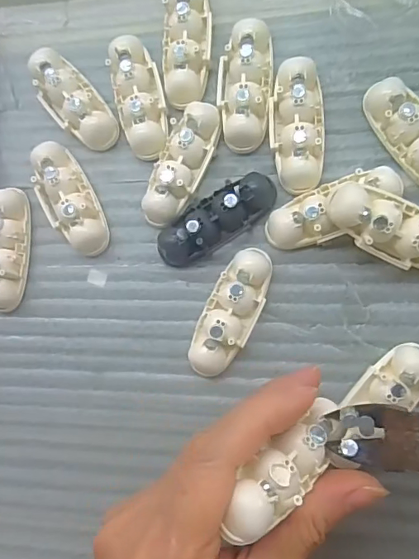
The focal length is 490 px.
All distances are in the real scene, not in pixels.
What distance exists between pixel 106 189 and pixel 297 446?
0.527 ft

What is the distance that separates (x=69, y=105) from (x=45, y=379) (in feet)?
0.459

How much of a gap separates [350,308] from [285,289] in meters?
0.031

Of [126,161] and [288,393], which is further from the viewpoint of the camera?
[126,161]

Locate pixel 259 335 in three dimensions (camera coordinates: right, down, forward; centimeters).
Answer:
(2.4, 2.7, 23.2)

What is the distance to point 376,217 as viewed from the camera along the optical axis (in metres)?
0.204

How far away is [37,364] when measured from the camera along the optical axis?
249 mm

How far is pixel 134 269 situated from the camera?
0.246 metres

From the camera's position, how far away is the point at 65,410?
0.245 metres

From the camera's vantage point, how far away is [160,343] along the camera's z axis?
0.783ft

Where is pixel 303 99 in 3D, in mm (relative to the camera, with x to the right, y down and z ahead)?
(43, -82, 226)

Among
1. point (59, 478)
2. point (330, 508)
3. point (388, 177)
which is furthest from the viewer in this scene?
point (59, 478)

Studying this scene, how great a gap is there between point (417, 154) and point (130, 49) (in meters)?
0.147

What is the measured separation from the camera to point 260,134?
236 millimetres

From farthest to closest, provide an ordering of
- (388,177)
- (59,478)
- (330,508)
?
1. (59,478)
2. (388,177)
3. (330,508)

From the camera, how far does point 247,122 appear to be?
0.756 ft

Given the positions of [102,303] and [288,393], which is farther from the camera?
[102,303]

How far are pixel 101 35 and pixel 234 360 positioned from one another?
7.37 inches

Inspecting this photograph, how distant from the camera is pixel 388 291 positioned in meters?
0.224

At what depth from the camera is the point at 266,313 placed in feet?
0.763

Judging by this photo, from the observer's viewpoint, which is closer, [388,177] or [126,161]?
[388,177]

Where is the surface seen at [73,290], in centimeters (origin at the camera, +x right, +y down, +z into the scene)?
(-7.0, 0.6, 25.0)

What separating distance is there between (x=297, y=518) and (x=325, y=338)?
3.50 inches
